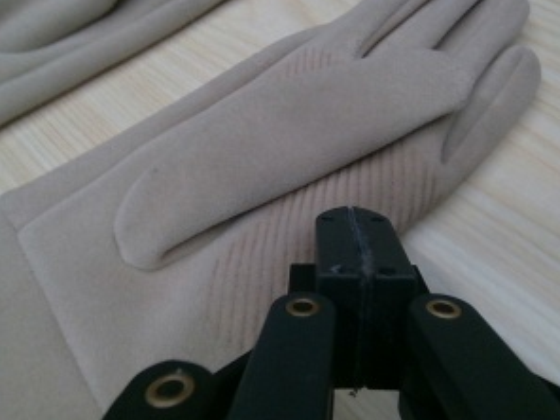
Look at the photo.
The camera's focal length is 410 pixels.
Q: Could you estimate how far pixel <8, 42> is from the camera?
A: ~17.7 cm
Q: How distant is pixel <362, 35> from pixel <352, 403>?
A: ~11.8 cm
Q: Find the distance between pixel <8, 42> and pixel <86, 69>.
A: ~4.2 cm
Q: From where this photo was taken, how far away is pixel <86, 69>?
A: ~16.5 cm
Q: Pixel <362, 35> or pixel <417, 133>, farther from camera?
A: Pixel <362, 35>
